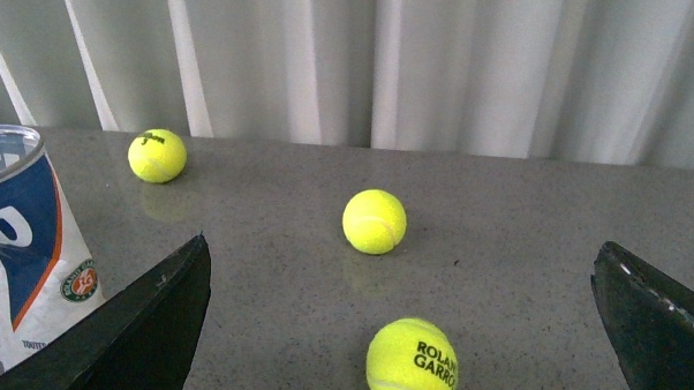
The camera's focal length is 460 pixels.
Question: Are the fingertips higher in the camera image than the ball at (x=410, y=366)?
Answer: yes

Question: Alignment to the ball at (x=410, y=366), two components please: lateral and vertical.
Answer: right: 2.9cm / down: 21.8cm

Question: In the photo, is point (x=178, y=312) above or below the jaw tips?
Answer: below

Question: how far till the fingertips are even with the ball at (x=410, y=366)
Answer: roughly 12.2cm

